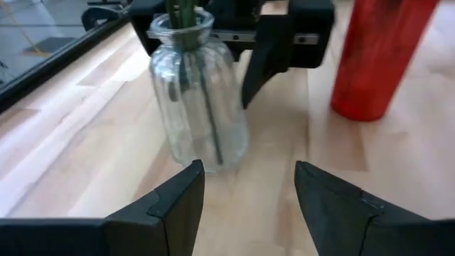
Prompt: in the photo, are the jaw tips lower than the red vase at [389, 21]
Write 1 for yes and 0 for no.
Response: 1

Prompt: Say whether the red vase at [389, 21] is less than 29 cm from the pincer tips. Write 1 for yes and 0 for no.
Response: 1

